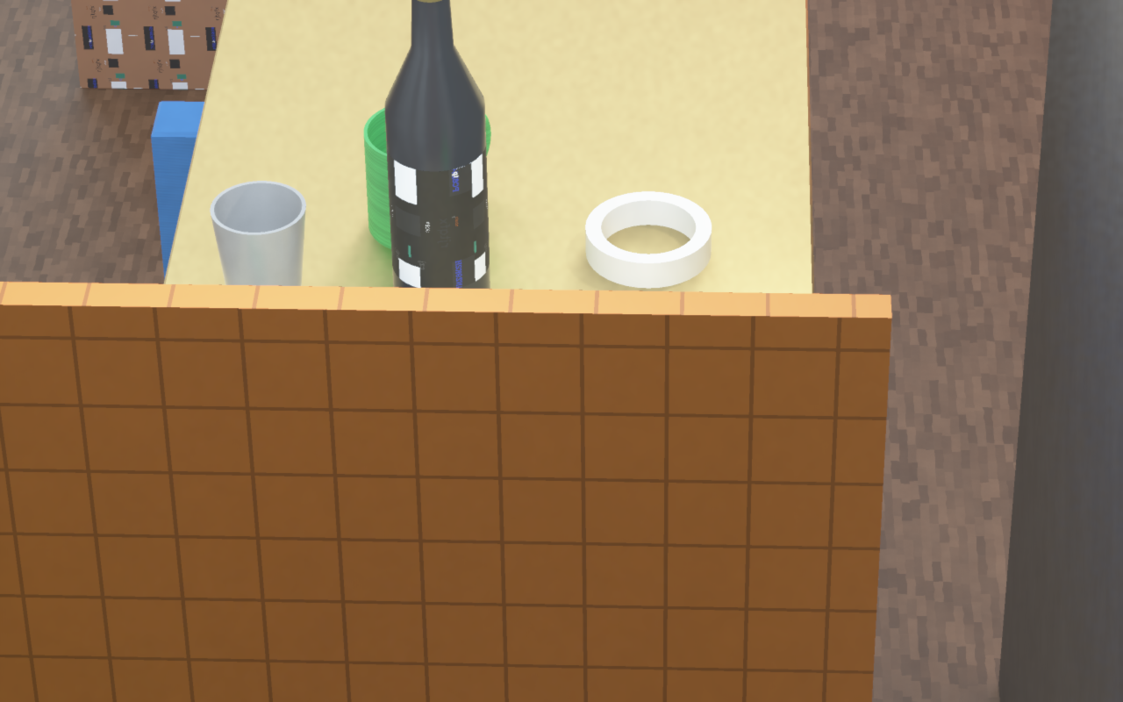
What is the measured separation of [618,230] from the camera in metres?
2.93

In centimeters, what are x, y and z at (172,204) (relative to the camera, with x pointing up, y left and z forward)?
(16.5, 43.9, 409.6)

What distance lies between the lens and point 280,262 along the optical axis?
9.082 feet

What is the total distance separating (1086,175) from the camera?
305.5 centimetres

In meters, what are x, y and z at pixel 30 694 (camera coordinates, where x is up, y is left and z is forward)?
(-0.189, 0.293, 2.002)

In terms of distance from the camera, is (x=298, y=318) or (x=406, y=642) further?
(x=406, y=642)

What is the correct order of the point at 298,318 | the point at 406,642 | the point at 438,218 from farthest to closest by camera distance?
the point at 438,218
the point at 406,642
the point at 298,318

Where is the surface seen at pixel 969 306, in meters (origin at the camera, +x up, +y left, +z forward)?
(0.054, -0.500, 4.451)

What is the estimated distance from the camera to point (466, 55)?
10.341 feet

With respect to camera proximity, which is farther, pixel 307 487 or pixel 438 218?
pixel 438 218

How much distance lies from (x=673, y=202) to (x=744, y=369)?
3.554ft

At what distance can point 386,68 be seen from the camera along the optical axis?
10.290 feet

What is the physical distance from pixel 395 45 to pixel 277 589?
128.1 cm

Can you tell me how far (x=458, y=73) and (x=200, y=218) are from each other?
33.9 centimetres

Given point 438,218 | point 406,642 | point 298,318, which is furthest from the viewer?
point 438,218

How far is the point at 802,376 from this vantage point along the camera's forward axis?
1849 mm

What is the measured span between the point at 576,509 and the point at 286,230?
889 millimetres

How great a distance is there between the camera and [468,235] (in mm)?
2782

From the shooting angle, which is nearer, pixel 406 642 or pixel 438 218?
pixel 406 642

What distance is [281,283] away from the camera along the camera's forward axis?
2.78 meters

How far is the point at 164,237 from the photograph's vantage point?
13.527ft

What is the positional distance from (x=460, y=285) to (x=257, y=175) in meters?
0.28

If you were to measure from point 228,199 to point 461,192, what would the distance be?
184 mm
